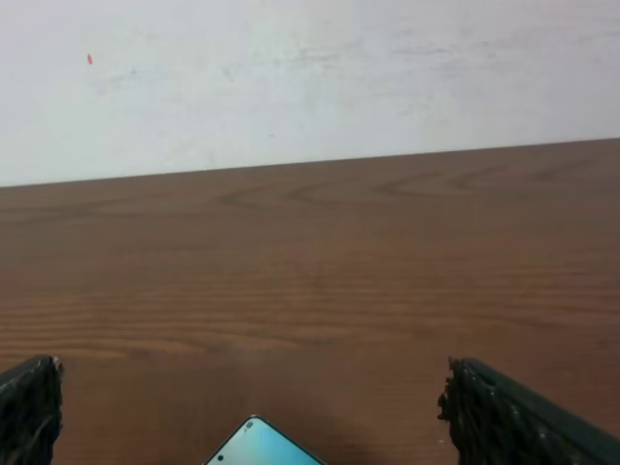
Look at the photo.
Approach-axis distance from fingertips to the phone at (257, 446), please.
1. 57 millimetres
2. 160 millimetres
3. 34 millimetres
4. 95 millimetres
4
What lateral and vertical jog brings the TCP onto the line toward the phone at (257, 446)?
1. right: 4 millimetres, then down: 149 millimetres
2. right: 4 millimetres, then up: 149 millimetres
1
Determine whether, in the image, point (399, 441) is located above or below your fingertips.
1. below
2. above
1
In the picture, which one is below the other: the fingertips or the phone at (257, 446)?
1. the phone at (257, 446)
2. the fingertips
1
